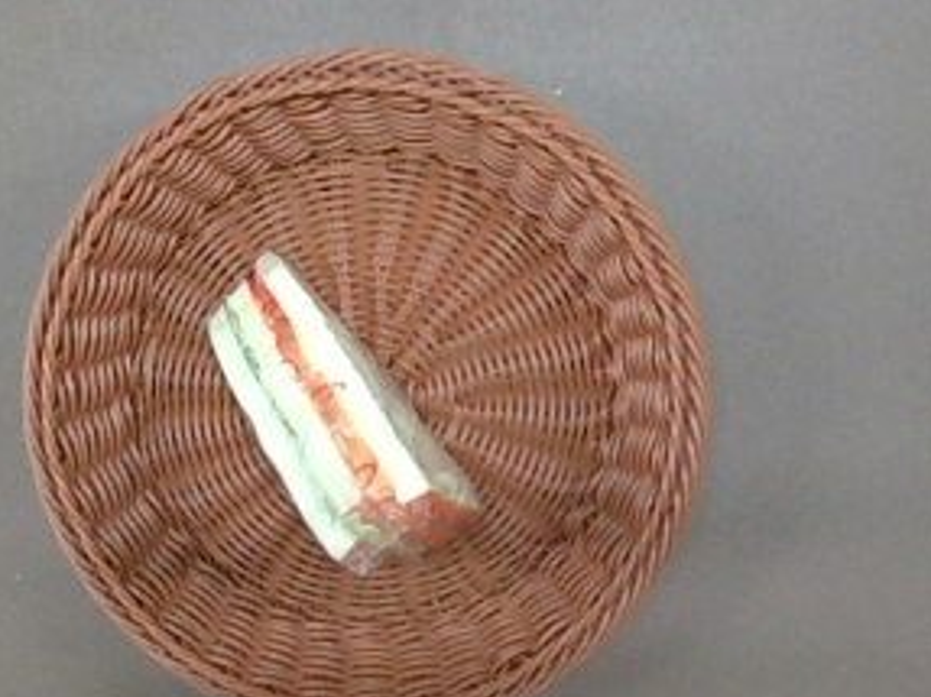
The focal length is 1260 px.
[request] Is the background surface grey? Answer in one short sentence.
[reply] Yes, the background surface is grey.
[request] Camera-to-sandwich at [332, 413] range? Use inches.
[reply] Around 19.5 inches.
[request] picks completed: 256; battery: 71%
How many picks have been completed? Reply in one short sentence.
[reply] 256 picks have been completed.
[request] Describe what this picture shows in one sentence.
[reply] A wrapped sandwich with red and green fillings lies in a round brown woven basket on a plain grey surface.
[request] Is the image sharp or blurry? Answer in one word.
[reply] Blurry
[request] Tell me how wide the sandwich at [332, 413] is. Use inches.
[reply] Maybe 2.3 inches.
